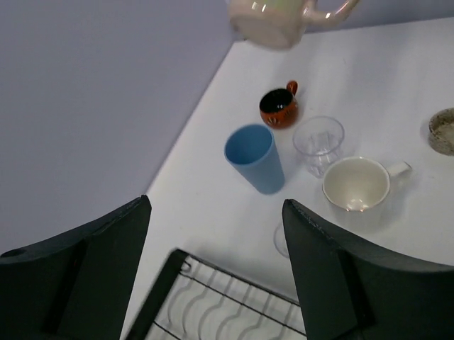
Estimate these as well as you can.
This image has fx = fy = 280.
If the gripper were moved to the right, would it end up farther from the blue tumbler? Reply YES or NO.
NO
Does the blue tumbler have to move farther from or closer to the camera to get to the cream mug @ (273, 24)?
closer
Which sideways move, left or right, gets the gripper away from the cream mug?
left
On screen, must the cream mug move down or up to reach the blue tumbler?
down
